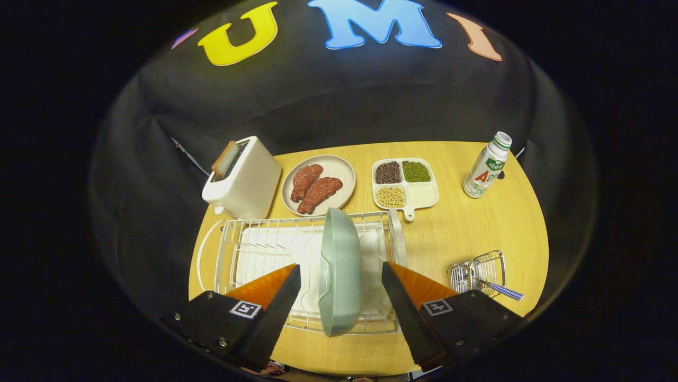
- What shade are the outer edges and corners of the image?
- Very dark, nearly black
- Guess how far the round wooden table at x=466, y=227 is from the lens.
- Maybe 31.6 cm.
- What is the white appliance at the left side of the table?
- A toaster
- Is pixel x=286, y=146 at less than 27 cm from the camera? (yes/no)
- no
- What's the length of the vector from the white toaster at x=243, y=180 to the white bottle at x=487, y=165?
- About 52.1 cm.
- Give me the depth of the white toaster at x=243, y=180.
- It's about 34.6 cm away.
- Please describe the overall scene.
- A two-fingered gripper is over a light wooden table set against a dark cloth backdrop with large colourful letters. On the table are kitchen items and food, including a wire dish rack, a plate of brown meat-like pieces and a divided dish of beans or grains. A pale green dish stands upright between the gripper's fingers.
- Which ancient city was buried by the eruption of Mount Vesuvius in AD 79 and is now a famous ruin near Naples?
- Pompeii was buried by the eruption of Mount Vesuvius in AD 79.
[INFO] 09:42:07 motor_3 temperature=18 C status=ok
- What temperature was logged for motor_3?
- 18 C
